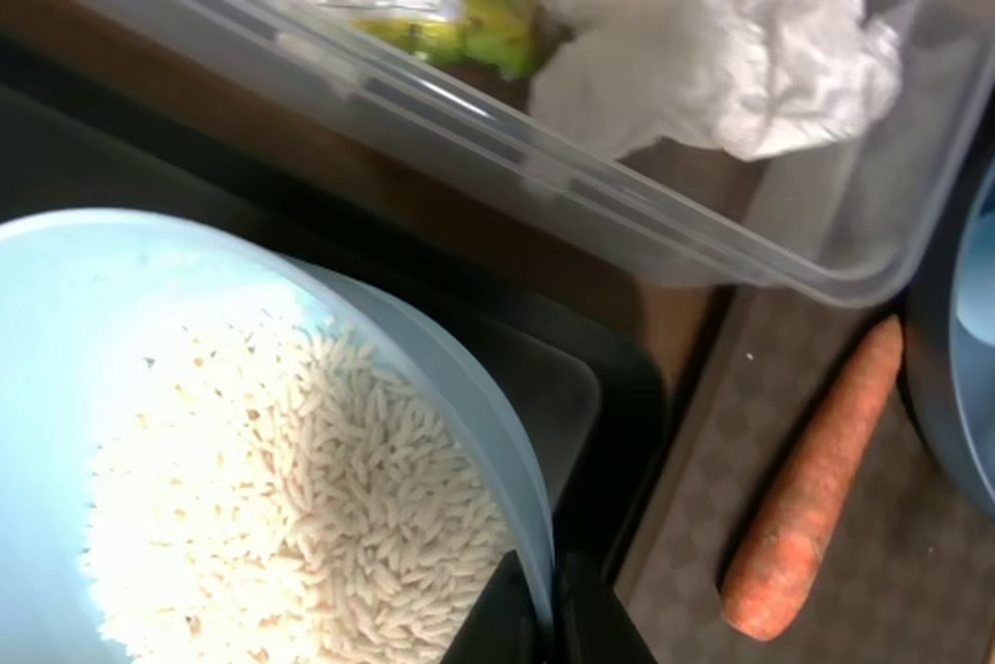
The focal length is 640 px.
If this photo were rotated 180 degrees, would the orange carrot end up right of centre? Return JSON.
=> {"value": "no"}
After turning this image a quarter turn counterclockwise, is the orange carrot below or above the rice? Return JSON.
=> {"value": "above"}
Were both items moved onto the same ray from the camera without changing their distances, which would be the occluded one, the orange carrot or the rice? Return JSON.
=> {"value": "the orange carrot"}
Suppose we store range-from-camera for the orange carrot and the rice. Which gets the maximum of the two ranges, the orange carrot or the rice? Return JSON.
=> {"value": "the orange carrot"}
